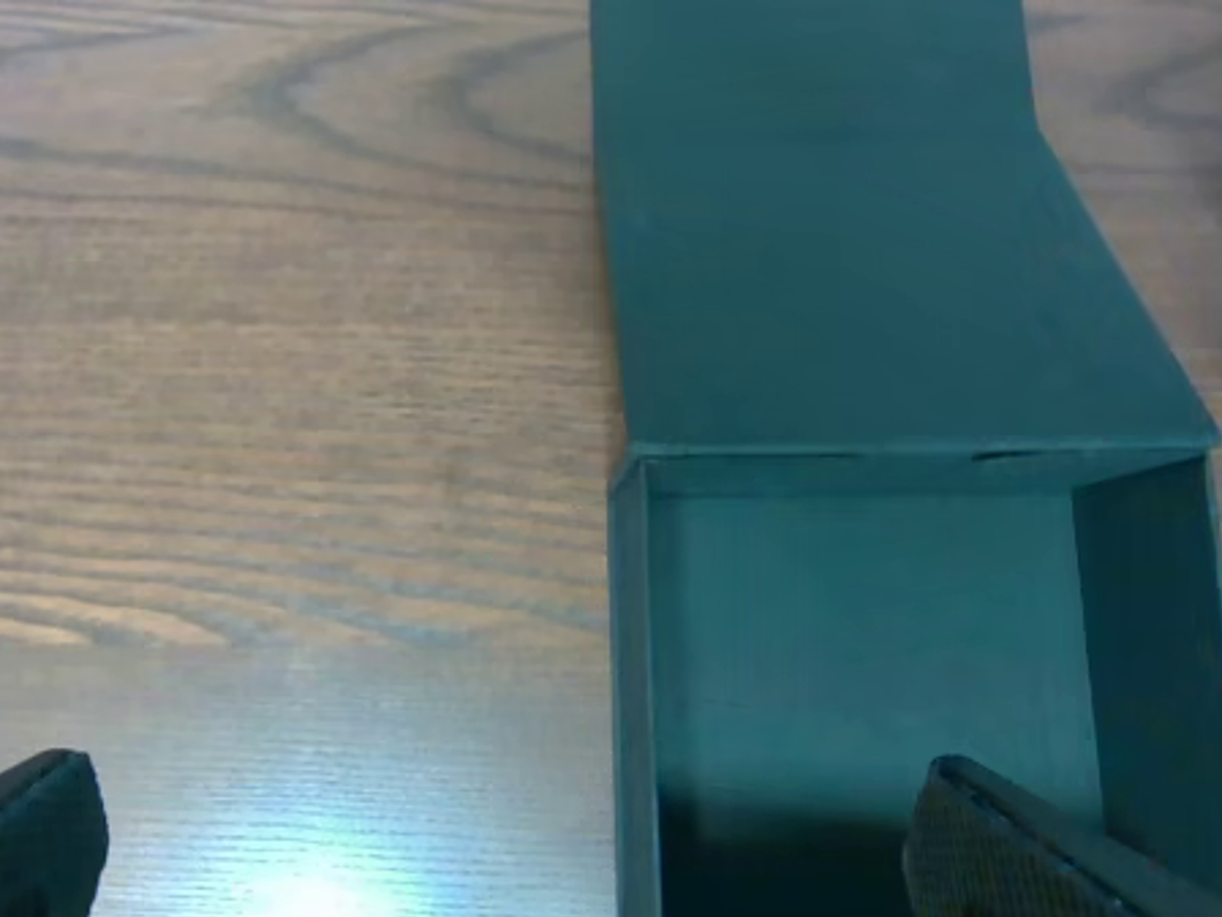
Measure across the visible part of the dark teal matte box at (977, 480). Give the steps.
Real size ≈ 20.4 cm
Opposite edges: (612, 492), (1207, 474)
Size in pixels = sqrt((1207 - 612)^2 + (492 - 474)^2) = 595 px
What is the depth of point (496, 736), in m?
0.368
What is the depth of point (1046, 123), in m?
0.399
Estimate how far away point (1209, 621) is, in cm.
29.6
